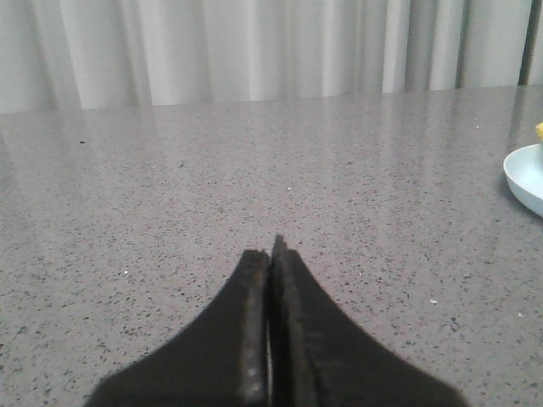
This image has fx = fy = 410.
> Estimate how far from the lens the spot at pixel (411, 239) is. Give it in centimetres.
approximately 29.6 cm
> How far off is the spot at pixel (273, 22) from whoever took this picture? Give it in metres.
approximately 0.721 m
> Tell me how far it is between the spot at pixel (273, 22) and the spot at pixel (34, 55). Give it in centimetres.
approximately 42.7 cm
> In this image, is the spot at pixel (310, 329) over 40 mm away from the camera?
yes
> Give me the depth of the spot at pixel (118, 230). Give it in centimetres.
approximately 33.1 cm
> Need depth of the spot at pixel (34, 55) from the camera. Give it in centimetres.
approximately 74.3 cm
